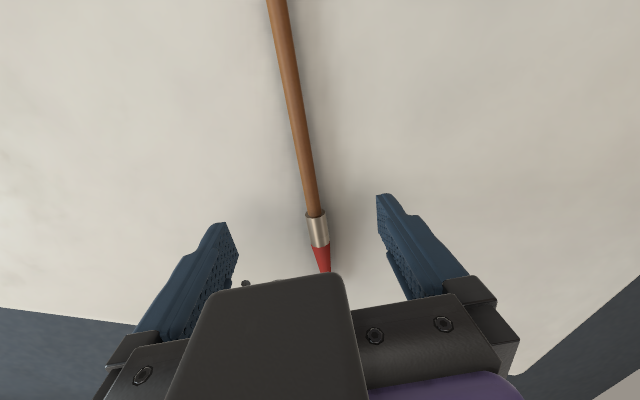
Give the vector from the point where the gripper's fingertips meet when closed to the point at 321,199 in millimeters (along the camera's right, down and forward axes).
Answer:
(11, -18, 53)

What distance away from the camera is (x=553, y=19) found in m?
0.162

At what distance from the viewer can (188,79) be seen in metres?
0.161

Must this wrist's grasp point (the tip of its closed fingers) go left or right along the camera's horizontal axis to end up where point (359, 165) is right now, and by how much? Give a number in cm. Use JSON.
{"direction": "right", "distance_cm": 4.3}

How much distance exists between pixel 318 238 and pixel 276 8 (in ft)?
0.528

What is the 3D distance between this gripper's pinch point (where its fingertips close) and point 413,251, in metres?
0.075

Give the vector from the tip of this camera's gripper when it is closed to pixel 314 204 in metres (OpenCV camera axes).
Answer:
(0.006, -0.013, 0.039)

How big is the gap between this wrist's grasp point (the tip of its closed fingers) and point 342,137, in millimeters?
77

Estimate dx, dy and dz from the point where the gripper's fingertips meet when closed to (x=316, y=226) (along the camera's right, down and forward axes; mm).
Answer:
(7, 5, 45)

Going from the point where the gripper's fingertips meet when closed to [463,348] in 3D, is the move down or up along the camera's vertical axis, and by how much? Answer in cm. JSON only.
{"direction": "down", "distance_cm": 1.7}

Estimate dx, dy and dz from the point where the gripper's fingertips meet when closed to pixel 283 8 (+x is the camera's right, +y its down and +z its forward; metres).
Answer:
(-0.011, -0.128, -0.018)

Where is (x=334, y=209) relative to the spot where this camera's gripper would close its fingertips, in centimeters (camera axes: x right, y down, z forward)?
(2.3, -0.9, 5.8)

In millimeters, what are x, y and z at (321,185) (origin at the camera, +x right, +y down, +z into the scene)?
(1, -12, 204)

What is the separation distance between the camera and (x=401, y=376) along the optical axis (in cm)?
5.3

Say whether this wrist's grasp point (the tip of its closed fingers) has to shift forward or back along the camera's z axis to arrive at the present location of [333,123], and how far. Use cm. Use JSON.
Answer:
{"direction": "forward", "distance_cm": 2.4}

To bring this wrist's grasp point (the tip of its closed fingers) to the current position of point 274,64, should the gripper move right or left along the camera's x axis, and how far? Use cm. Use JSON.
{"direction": "left", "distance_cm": 2.0}

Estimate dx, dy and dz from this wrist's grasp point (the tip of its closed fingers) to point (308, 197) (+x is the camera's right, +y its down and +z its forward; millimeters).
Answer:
(1, -19, 36)

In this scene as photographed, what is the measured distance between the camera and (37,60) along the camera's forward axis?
0.150 metres
